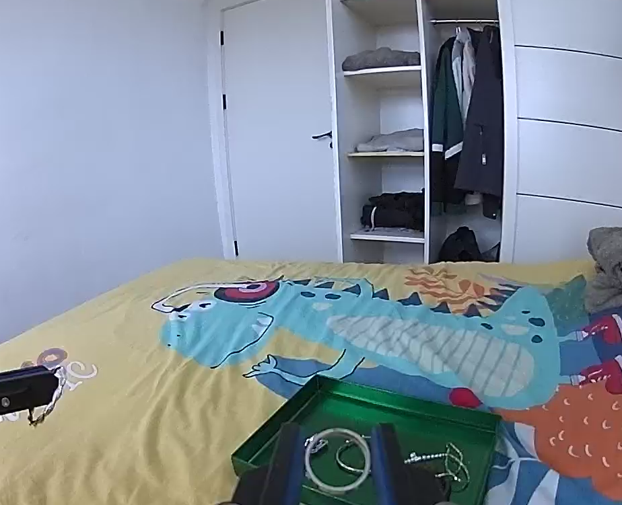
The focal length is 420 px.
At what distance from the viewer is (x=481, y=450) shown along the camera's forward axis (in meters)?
0.46

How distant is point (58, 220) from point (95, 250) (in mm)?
285

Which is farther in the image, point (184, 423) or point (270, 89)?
point (270, 89)

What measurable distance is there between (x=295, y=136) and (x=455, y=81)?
1116 mm

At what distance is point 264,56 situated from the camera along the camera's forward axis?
2413mm

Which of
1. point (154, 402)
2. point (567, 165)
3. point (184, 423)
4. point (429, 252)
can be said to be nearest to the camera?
point (184, 423)

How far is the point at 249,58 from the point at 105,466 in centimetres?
253.2

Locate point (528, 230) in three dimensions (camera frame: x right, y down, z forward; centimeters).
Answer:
(83.4, -11.1, 145.1)

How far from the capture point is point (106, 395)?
0.66 meters

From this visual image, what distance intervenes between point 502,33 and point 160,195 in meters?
2.00

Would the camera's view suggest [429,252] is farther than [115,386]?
Yes

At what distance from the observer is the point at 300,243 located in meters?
2.61

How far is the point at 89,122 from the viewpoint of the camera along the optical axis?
1.90 m

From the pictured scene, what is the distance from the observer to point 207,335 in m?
0.87

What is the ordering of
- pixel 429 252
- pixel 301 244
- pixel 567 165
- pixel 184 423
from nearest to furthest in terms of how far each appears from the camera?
pixel 184 423
pixel 567 165
pixel 429 252
pixel 301 244

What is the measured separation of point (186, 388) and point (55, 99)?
5.924 ft

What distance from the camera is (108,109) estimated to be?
1.99 m

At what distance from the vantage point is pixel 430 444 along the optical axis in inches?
19.28

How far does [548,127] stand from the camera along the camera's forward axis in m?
1.33

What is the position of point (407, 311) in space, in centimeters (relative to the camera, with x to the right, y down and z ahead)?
(21.9, 13.2, 91.6)

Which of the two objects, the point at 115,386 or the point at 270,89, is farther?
the point at 270,89

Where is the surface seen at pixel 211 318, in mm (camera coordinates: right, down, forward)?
(-241, 154, 970)

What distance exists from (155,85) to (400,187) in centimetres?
157.7
